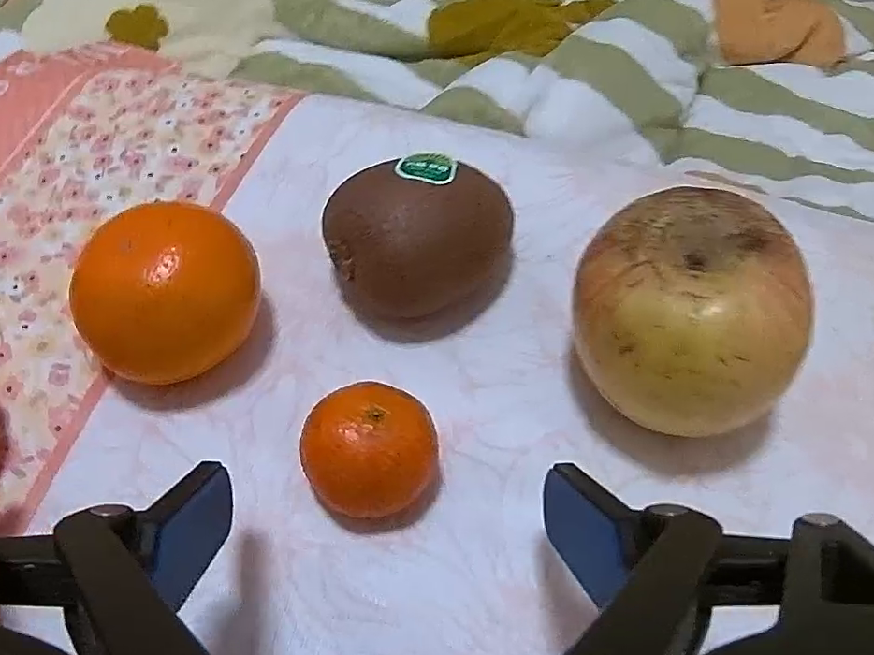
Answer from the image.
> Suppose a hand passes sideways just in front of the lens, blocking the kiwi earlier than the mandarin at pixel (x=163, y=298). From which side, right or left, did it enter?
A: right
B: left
A: right
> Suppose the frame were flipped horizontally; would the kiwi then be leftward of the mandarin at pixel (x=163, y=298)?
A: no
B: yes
B: yes
